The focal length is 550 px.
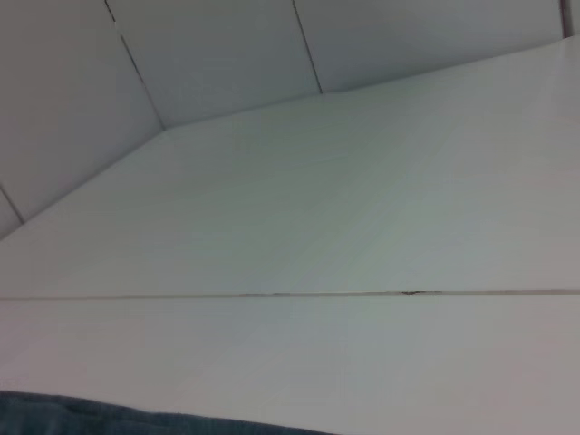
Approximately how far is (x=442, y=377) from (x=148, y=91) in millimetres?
914

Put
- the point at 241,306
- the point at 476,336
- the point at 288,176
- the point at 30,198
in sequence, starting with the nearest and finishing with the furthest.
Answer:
the point at 476,336 < the point at 241,306 < the point at 288,176 < the point at 30,198

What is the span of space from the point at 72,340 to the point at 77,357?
3.5 cm

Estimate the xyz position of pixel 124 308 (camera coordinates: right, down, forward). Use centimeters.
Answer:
(-16.3, 8.5, 52.4)

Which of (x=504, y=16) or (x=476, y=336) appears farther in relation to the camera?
(x=504, y=16)

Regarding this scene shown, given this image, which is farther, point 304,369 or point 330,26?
point 330,26

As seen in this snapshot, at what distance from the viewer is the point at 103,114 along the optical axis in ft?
3.374

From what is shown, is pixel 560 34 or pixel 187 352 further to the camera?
pixel 560 34

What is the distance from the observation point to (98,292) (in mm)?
572

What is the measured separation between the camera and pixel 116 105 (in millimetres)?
1048

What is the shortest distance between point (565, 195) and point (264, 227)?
0.284 m

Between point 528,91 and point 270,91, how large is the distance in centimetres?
45.0

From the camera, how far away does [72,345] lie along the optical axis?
495mm

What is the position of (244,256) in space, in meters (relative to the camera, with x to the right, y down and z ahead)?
(-0.050, 0.036, 0.531)

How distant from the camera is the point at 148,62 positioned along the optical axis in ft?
3.356

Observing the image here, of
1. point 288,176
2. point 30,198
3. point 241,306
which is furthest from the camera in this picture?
point 30,198

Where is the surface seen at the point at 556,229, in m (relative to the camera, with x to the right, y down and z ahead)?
(0.183, 0.008, 0.390)

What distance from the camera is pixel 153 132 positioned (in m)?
1.106

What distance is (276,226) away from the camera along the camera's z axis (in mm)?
565

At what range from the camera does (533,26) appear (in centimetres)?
72.1

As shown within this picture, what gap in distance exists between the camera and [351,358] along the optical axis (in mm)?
342

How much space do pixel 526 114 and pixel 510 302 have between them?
311mm

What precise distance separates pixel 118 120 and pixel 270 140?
0.385 meters
